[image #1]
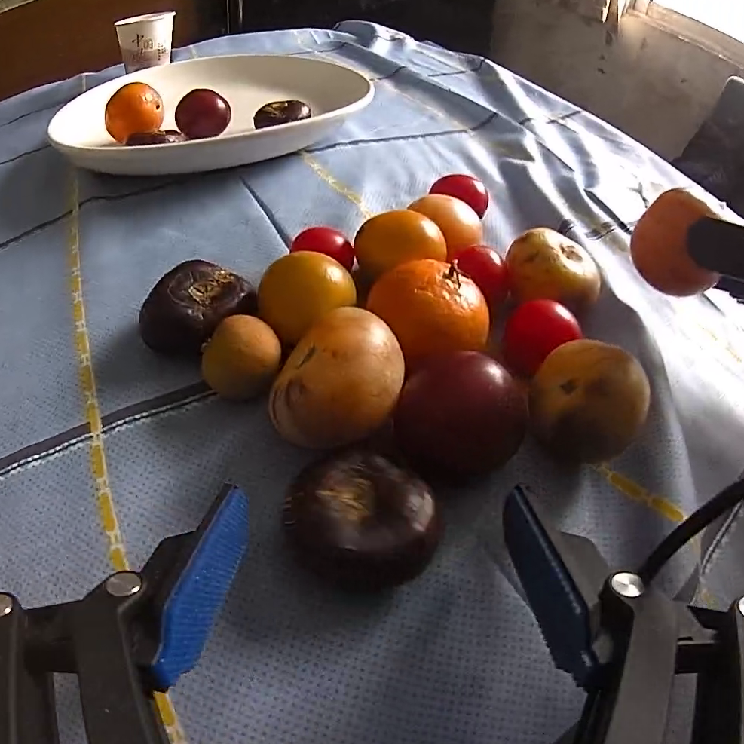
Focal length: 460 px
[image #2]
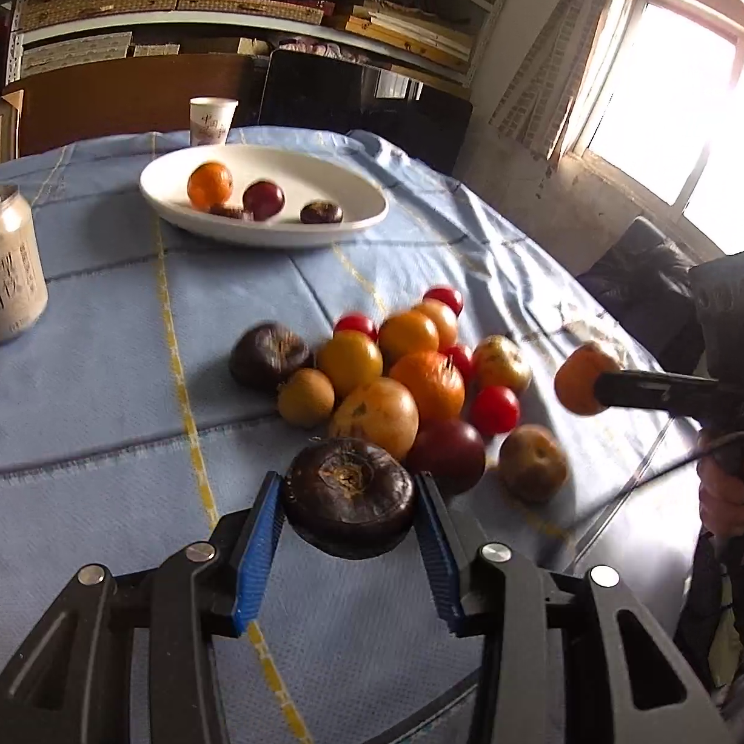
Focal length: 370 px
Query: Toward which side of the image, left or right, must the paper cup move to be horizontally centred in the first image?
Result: Right.
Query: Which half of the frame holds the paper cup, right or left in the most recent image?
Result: Left.
